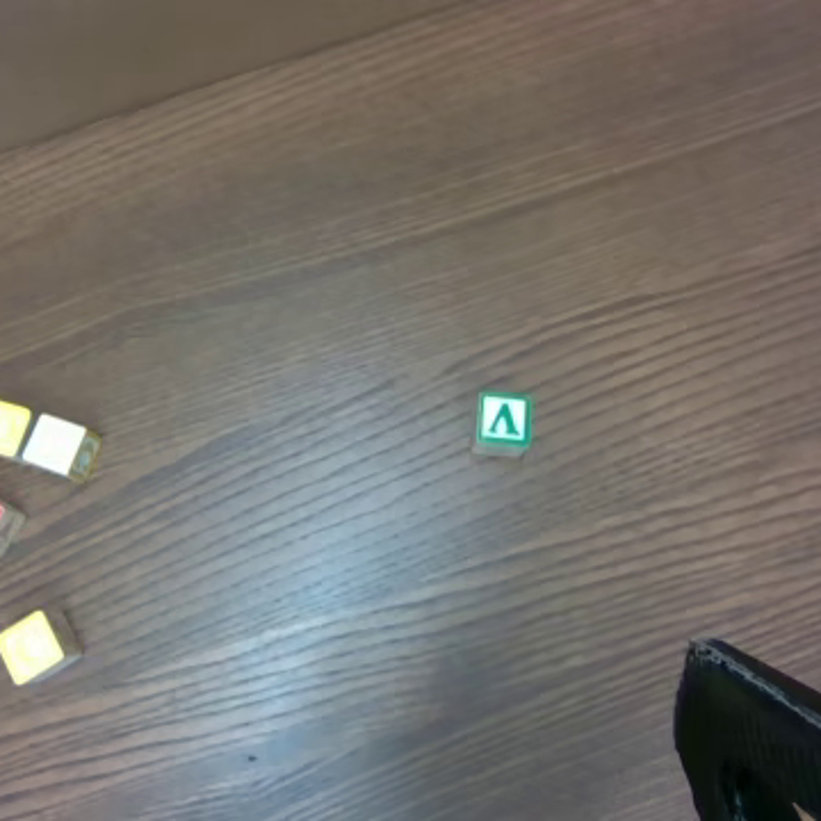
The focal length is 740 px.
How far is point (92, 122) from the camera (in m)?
0.53
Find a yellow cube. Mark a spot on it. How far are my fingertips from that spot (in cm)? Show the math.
Where the fingertips would meet: at (313, 679), depth ~ 9.5 cm
Yellow cube: at (39, 648), depth ~ 39.9 cm
Forward = object depth - fingertip depth = 39.9 - 9.5 = 30.4 cm
Right of the fingertips ~ -14.9 cm
Down from the fingertips ~ 9.6 cm
Straight-line distance = sqrt(forward**2 + right**2 + down**2) = sqrt(30.4**2 + (-14.9)**2 + 9.6**2) = 35.2 cm
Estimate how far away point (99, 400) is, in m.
0.47
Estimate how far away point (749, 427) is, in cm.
43.1
